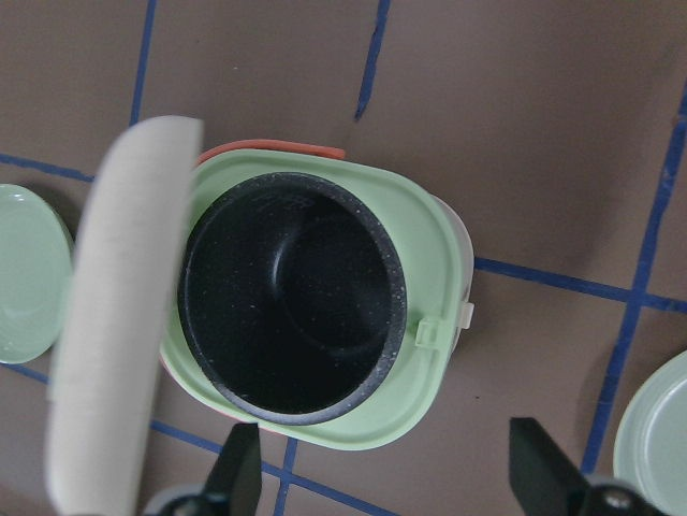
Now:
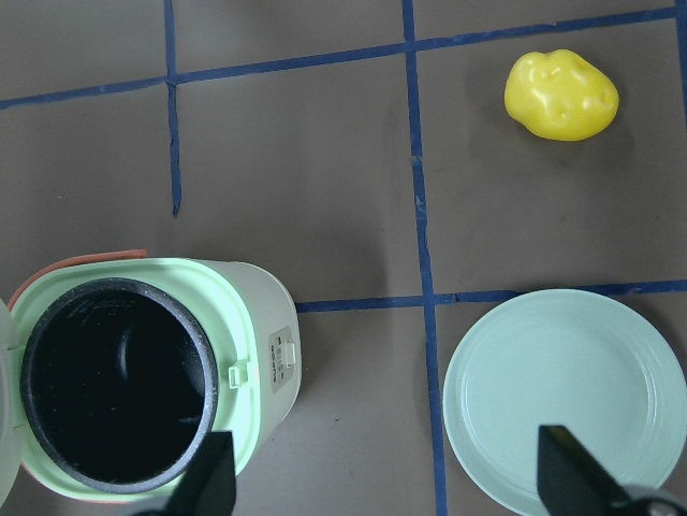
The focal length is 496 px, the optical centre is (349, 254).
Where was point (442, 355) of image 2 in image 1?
[631, 366]
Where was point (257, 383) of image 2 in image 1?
[445, 348]
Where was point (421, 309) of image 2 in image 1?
[623, 305]
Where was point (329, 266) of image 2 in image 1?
[521, 223]
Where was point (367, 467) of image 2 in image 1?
[496, 457]
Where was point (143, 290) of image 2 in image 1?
[342, 198]
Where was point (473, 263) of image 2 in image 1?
out of view
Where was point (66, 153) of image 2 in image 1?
[254, 19]
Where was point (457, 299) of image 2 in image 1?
[676, 307]
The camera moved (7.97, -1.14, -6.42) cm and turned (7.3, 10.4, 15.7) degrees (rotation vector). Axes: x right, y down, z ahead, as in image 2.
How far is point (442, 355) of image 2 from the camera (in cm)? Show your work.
Same point in image 1: (631, 366)
Lens distortion: small
With the camera's turn undone = (631, 366) rotated by (-7.3, -10.4, -15.7) degrees = (555, 356)
Shift in x = 555 − 442 = 113 px
Pixels from centre = 555 − 349 = 206 px
Depth = (focal length × move right − pixels from centre × move ahead) / shift = (496 × 7.97 − 206 × (-6.42)) / 113 = (3953.12 − (-1322.52)) / 113 = 5275.64 / 113 = 46.7 cm
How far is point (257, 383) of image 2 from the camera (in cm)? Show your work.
Same point in image 1: (445, 348)
Lens distortion: small
With the camera's turn undone = (445, 348) rotated by (-7.3, -10.4, -15.7) degrees = (387, 394)
Shift in x = 387 − 257 = 130 px
Pixels from centre = 387 − 349 = 38 px
Depth = (focal length × move right − pixels from centre × move ahead) / shift = (496 × 7.97 − 38 × (-6.42)) / 130 = (3953.12 − (-243.96)) / 130 = 4197.08 / 130 = 32.3 cm
